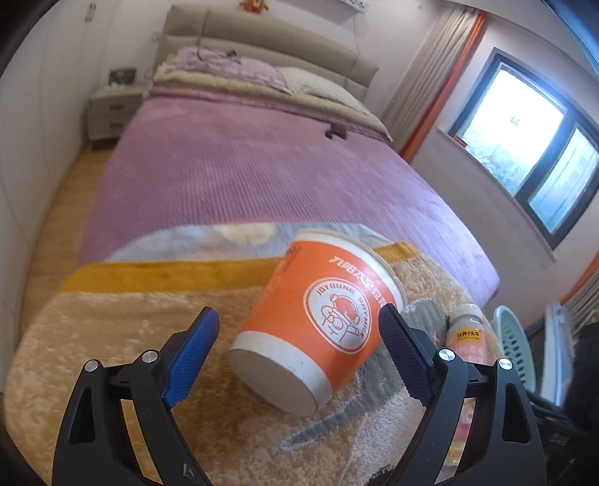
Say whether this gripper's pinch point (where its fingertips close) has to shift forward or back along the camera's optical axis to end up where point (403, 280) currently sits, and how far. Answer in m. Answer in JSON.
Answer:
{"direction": "forward", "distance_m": 0.093}

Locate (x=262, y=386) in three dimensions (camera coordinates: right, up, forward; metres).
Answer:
(-0.019, -0.069, 0.099)

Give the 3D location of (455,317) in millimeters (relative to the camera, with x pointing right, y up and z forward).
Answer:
(167, -75, 198)

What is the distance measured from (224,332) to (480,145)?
2446 mm

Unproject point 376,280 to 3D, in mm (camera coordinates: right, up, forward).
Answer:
(47, -20, 134)

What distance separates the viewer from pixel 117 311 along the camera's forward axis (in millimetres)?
107

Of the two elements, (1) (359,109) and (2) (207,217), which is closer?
(2) (207,217)

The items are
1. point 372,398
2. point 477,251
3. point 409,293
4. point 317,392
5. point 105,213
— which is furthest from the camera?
point 477,251

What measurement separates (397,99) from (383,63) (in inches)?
17.86

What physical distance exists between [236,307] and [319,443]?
0.352 feet

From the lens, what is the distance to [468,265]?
82.6 cm

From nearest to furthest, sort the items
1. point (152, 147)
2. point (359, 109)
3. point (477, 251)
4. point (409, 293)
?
point (409, 293) < point (152, 147) < point (477, 251) < point (359, 109)

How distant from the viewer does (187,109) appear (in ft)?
2.56

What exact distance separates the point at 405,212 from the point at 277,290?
0.87m

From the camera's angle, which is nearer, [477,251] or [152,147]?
[152,147]

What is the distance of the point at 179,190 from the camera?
46.7 centimetres

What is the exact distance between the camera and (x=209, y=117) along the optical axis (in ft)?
2.56

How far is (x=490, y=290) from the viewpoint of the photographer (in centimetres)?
80.3

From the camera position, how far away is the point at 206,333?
0.302 ft

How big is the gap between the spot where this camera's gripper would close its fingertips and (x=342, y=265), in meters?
0.04

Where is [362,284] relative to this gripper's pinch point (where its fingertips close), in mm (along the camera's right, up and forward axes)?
(36, 14, -3)

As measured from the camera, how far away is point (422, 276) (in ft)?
0.79

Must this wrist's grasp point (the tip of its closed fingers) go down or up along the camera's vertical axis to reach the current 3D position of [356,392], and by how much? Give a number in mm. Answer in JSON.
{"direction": "down", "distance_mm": 67}

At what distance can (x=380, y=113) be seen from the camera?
2.18 meters

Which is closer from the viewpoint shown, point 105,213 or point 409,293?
point 409,293

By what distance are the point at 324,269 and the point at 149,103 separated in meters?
1.14

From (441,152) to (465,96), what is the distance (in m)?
0.69
